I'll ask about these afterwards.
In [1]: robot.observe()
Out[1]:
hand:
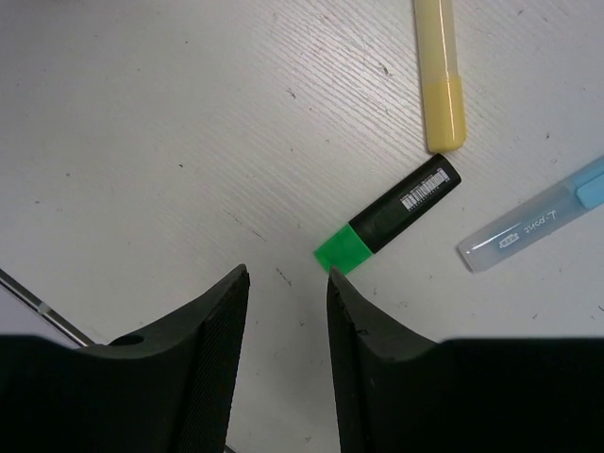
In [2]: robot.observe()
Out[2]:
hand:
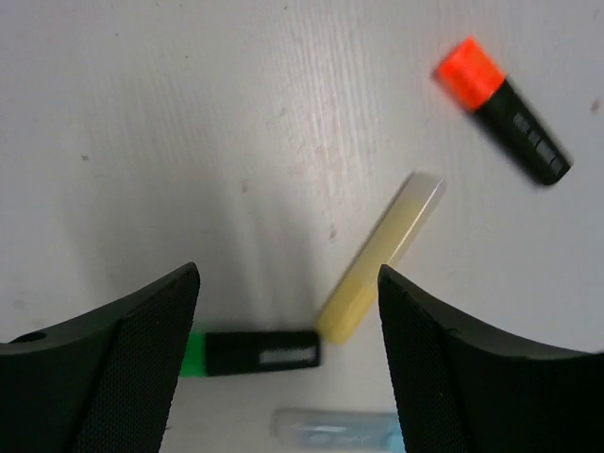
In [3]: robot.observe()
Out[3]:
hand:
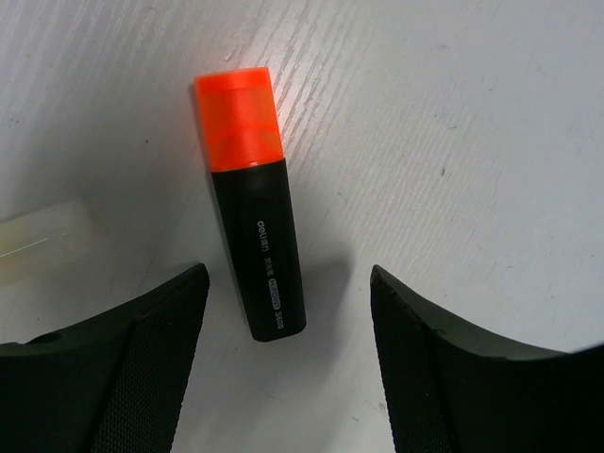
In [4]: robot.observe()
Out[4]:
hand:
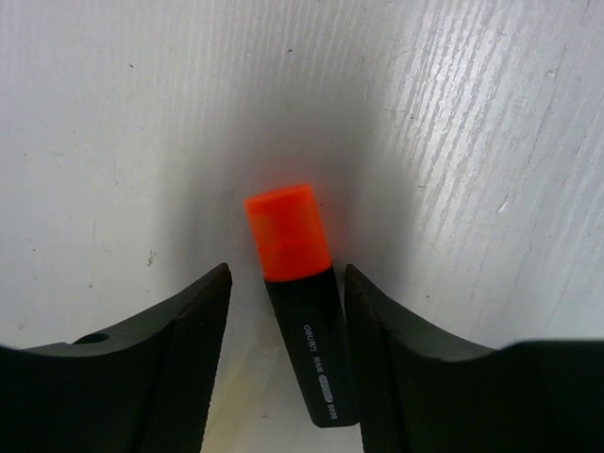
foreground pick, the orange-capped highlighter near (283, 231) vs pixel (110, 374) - pixel (110, 374)
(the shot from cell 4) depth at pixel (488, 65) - 12.0cm
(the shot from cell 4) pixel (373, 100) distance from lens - 12.9cm
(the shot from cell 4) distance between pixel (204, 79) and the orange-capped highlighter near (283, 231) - 6.5cm
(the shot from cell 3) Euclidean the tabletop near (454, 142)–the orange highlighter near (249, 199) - 9.6cm
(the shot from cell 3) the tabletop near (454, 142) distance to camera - 16.3cm
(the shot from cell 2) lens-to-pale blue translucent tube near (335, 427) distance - 23.9cm
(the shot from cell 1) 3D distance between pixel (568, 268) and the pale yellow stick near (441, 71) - 15.4cm
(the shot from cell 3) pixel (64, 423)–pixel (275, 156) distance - 9.6cm
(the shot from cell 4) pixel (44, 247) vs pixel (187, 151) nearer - pixel (187, 151)
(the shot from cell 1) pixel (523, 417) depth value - 3.0cm
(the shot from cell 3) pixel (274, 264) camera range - 14.1cm
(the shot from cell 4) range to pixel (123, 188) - 15.5cm
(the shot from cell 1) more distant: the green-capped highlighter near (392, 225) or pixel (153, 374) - the green-capped highlighter near (392, 225)
